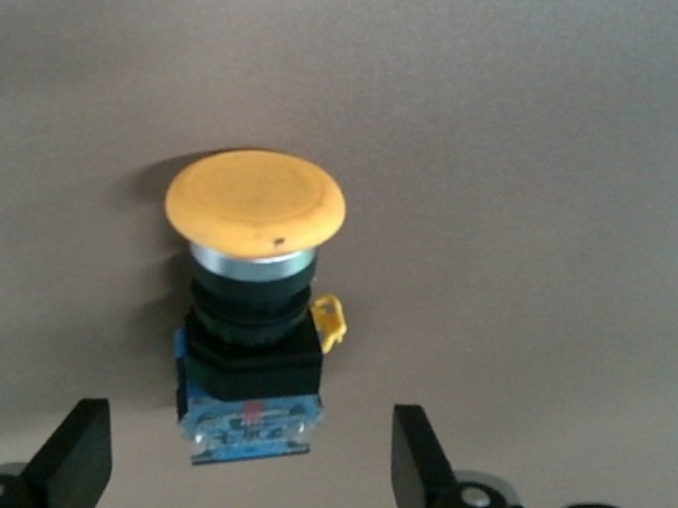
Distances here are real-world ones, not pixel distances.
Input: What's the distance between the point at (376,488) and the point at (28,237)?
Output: 15.6 cm
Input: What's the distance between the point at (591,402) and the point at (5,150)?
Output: 21.3 cm
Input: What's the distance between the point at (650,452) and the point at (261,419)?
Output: 18.6 cm
